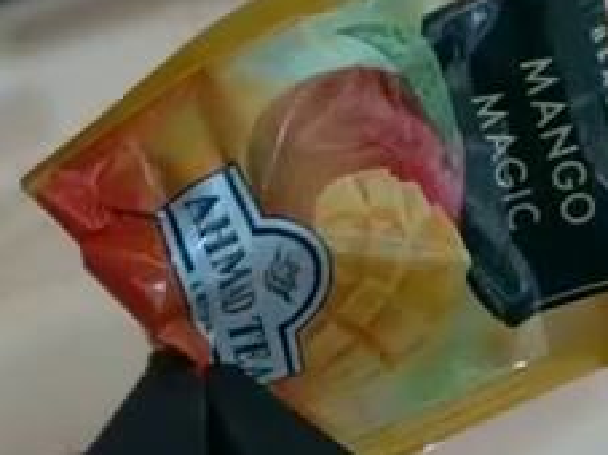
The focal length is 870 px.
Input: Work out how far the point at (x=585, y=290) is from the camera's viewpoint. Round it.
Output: approx. 0.13 m
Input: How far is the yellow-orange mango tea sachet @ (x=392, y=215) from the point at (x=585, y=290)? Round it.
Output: approx. 0.03 m
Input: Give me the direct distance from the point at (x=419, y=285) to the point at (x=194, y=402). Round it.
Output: approx. 0.04 m
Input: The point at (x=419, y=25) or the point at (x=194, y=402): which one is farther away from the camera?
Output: the point at (x=419, y=25)
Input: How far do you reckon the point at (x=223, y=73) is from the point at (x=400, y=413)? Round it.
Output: approx. 0.05 m
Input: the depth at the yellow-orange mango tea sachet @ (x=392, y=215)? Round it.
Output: approx. 0.12 m
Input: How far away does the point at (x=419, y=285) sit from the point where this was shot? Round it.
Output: approx. 0.12 m
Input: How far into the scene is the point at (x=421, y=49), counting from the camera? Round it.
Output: approx. 0.12 m
